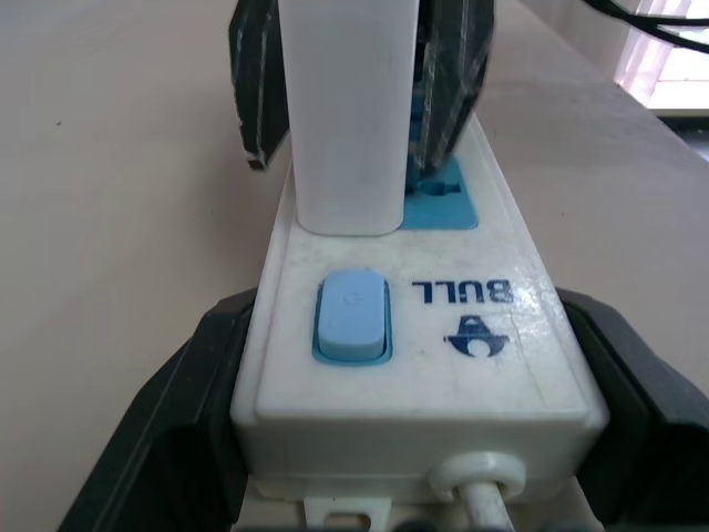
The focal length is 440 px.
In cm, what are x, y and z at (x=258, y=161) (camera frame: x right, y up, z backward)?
(-2.2, 2.4, -9.9)

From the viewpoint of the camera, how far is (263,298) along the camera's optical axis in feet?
0.269

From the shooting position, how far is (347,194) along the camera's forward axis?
8.6cm

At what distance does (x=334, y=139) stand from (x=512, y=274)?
0.042 m

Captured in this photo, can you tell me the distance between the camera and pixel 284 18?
0.069m

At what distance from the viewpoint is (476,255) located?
0.286ft

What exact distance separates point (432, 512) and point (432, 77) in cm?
8.9

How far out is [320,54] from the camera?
71 mm

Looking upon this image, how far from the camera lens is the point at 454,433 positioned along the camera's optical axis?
0.211 feet

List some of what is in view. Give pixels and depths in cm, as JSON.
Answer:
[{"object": "blue switch", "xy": [352, 317], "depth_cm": 7.2}]

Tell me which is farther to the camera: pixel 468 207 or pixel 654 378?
pixel 468 207

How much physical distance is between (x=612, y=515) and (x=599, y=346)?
2.6 cm

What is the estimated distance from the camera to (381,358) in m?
0.069

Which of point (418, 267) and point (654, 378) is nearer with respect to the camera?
point (654, 378)

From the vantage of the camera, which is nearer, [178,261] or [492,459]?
[492,459]

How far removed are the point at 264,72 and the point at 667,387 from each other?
9.5 cm

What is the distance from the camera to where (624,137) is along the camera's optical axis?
0.202 metres

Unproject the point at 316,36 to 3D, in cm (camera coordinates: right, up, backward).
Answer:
(-0.6, 3.7, -6.9)
